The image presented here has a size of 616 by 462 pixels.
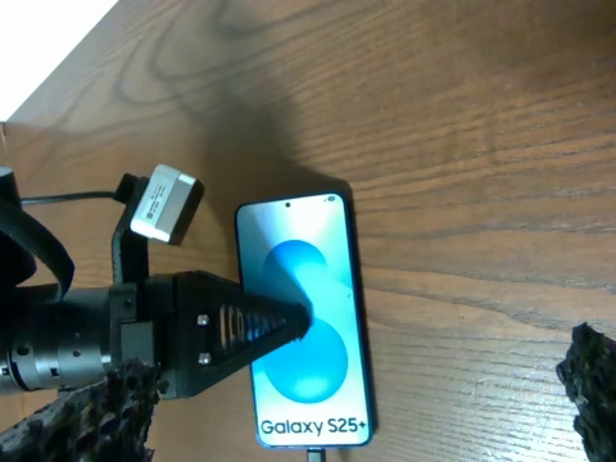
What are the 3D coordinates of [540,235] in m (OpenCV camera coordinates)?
(0.108, 0.002, 0.183)

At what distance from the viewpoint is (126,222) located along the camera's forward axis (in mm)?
237

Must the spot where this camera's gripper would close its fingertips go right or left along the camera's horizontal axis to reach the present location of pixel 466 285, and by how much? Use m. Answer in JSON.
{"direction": "right", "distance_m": 0.074}

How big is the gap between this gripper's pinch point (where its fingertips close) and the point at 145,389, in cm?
4.5

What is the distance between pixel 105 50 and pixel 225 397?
42.3cm

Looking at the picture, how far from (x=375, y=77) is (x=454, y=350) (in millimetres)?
162

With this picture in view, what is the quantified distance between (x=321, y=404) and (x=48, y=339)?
154 millimetres

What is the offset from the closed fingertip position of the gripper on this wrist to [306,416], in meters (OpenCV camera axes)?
(-0.009, 0.081, 0.166)

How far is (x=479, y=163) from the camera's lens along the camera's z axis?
20.2 cm

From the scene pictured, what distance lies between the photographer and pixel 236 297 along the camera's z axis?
236 millimetres

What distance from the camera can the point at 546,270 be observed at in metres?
0.182

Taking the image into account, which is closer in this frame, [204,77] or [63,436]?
[63,436]

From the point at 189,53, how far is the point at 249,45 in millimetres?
88

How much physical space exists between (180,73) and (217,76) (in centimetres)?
6.1

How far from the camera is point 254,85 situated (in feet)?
1.057

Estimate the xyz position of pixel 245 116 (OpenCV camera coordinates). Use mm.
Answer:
(-48, -90, 331)

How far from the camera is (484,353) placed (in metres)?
0.204

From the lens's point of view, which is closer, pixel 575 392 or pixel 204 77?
pixel 575 392

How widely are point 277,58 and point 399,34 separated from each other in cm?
10.3

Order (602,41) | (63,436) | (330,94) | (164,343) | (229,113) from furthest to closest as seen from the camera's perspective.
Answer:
(229,113) > (330,94) > (164,343) > (602,41) > (63,436)

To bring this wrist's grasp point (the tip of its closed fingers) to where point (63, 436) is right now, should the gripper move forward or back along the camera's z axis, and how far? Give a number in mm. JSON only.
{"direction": "back", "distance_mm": 23}

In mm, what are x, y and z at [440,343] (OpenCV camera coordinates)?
(72, 61, 221)

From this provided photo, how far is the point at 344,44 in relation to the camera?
0.851 ft

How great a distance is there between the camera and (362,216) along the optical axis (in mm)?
254

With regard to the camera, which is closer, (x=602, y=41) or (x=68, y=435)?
(x=68, y=435)

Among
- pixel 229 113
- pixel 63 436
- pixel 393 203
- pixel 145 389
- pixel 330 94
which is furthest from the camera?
pixel 229 113

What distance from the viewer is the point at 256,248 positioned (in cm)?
27.8
